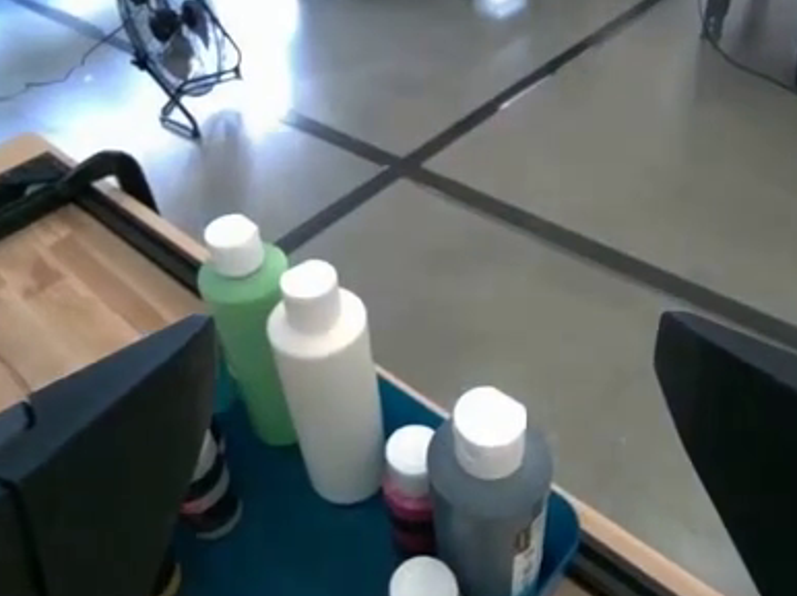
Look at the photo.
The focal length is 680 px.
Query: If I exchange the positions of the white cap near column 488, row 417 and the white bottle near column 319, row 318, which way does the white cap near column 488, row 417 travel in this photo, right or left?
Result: left
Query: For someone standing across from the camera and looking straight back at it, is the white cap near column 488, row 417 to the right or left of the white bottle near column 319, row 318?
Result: left
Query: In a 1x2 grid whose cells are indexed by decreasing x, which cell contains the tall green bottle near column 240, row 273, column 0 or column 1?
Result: column 1
